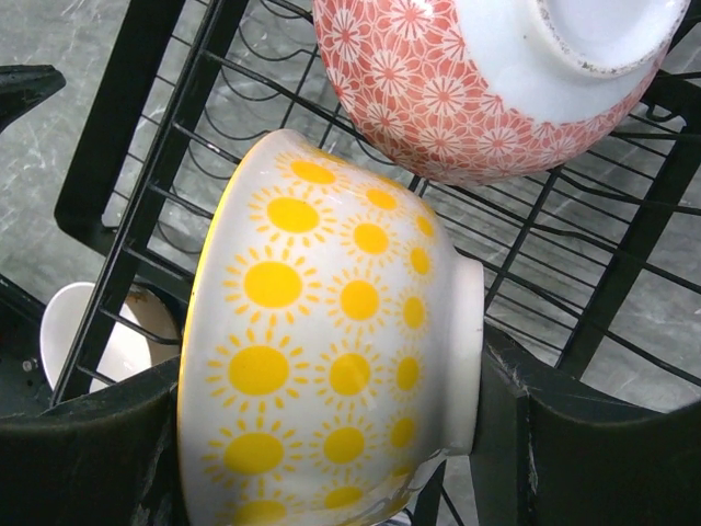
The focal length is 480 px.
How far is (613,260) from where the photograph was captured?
333 mm

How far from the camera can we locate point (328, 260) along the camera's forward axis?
8.9cm

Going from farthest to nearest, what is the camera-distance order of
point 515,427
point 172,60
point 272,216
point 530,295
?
point 172,60, point 530,295, point 272,216, point 515,427

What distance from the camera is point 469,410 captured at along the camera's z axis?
0.101 m

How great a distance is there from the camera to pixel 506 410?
72 mm

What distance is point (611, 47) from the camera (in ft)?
0.359

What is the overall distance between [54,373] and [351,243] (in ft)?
1.303

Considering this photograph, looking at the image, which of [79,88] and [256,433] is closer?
[256,433]

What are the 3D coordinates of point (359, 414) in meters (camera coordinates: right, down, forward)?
(0.002, 0.027, 0.086)

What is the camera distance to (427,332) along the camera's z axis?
0.096m

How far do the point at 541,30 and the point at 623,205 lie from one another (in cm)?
29.8

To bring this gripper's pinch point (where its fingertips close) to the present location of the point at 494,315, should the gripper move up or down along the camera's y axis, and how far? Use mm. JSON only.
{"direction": "down", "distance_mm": 24}

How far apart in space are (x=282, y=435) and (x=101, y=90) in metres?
0.375

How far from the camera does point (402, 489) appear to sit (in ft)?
0.325

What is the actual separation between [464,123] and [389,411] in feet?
0.257

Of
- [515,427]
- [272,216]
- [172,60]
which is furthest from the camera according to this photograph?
[172,60]

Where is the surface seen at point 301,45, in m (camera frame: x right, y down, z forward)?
(-0.040, -0.183, 0.401)

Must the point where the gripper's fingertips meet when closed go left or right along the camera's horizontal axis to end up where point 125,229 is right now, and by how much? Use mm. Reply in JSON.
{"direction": "left", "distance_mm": 82}

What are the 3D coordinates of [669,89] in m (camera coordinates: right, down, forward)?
(0.212, -0.115, 0.299)

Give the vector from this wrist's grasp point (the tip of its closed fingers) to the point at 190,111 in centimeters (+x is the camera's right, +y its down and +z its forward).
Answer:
(-5.9, -7.0, 1.7)

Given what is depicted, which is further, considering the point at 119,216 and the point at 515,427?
the point at 119,216

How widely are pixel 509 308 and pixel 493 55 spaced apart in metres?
0.295

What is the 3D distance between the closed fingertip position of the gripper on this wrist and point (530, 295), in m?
0.264

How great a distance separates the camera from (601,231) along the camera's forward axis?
35.4 cm

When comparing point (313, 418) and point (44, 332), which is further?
point (44, 332)

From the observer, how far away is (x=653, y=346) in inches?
13.96
